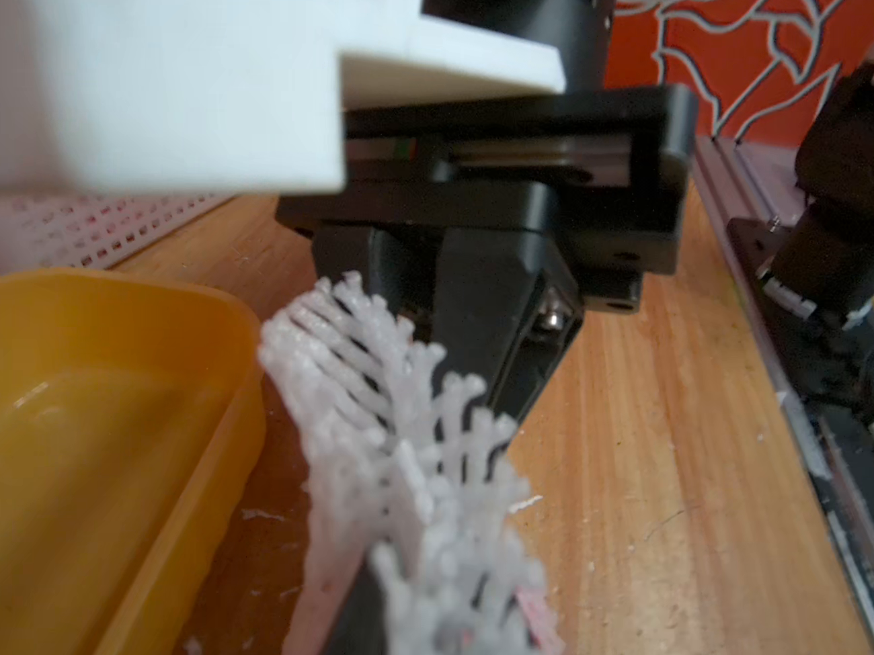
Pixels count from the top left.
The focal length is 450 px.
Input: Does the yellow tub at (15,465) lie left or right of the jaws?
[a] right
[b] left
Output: [b] left
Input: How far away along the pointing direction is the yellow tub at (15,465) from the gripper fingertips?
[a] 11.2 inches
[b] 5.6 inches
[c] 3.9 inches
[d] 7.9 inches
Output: [c] 3.9 inches
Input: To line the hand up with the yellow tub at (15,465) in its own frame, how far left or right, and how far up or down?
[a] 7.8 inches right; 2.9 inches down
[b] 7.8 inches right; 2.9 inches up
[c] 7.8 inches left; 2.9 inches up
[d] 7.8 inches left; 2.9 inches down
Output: [d] 7.8 inches left; 2.9 inches down
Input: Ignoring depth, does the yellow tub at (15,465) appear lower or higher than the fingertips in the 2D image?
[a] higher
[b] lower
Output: [a] higher
